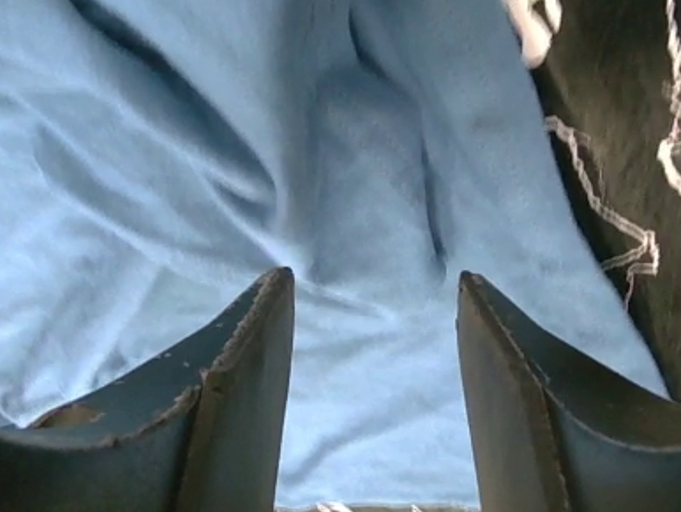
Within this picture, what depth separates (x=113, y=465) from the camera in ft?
0.175

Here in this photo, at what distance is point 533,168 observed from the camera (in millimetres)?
180

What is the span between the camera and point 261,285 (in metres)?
0.136

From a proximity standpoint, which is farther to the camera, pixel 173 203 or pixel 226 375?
pixel 173 203

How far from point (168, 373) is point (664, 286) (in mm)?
152

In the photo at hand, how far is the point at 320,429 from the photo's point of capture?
0.307 meters

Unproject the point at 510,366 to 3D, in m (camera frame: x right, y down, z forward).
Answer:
(0.023, 0.015, 0.092)

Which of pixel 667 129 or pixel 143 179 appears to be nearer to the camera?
pixel 667 129

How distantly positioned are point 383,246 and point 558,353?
12.0 cm

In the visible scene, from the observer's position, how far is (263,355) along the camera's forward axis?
11.4 cm

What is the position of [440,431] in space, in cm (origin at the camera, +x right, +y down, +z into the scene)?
(4.0, 6.9, 27.8)

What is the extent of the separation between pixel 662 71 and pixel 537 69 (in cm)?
2.9

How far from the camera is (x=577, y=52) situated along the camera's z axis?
0.156 metres

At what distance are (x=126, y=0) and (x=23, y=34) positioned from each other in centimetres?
3.9

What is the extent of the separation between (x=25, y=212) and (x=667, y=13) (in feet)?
0.770

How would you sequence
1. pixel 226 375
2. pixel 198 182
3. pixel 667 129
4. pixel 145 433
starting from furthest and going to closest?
pixel 198 182
pixel 667 129
pixel 226 375
pixel 145 433

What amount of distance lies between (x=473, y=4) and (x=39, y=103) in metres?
0.139

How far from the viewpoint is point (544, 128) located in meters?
0.171

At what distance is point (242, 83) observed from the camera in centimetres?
17.4

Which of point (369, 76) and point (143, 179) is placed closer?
point (369, 76)

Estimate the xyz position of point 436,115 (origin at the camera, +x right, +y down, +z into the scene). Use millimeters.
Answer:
(25, -37, 180)

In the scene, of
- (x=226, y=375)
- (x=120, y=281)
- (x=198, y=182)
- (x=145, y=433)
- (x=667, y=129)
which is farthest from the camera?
(x=120, y=281)

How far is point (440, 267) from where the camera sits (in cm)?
21.7
